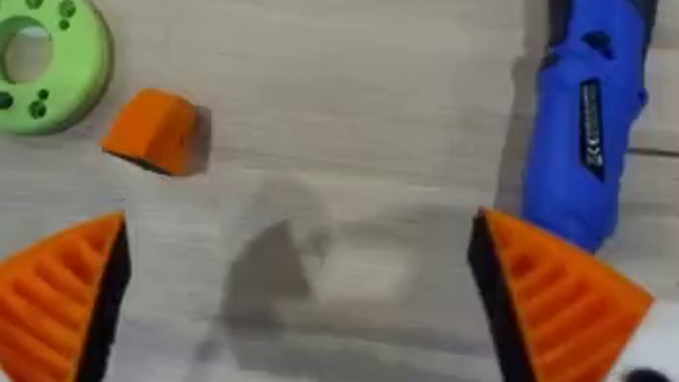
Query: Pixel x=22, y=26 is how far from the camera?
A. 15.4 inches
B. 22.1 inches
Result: A.
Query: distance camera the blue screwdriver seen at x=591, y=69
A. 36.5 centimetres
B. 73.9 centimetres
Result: A.
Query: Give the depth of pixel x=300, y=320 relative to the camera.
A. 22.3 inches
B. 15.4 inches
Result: B.
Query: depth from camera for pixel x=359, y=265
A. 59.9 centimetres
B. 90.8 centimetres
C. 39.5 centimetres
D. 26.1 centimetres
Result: C.
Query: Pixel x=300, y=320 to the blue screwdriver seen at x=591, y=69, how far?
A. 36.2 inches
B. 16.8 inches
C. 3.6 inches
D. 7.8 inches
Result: D.
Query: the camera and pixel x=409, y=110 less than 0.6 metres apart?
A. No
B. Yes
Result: B.
